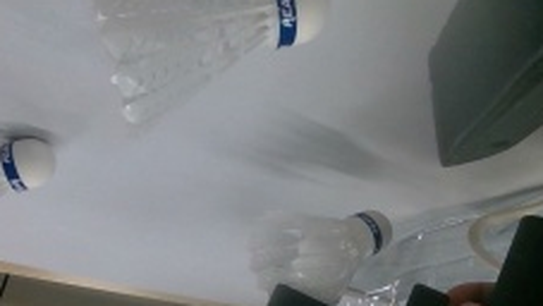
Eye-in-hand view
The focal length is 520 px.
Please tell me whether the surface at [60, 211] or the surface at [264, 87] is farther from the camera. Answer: the surface at [60, 211]
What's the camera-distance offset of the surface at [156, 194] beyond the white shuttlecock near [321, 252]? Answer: ~0.064 m
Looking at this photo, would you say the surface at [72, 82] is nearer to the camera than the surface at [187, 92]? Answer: no
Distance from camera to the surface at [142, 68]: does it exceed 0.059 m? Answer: yes
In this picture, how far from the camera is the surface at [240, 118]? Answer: ~0.261 m
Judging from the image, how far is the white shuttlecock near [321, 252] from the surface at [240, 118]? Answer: ~0.080 m
